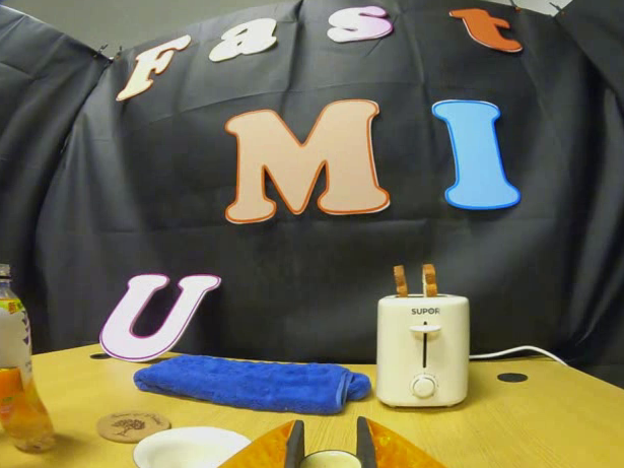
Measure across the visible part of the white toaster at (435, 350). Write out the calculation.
Physical size ≈ 13.2 cm
Edges: (376, 349), (468, 351)
Apparent size = sqrt((468 - 376)^2 + (351 - 349)^2) = 92 px
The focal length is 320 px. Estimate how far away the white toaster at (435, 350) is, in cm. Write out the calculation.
Depth = focal length * physical size / apparent size = 320 * 13.2 / 92 = 45.9 cm
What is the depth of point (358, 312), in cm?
75.9
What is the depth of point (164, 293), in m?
0.88
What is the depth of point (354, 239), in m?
0.74
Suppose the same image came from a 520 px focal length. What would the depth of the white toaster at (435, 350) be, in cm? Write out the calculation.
Depth = focal length * physical size / apparent size = 520 * 13.2 / 92 = 74.6 cm
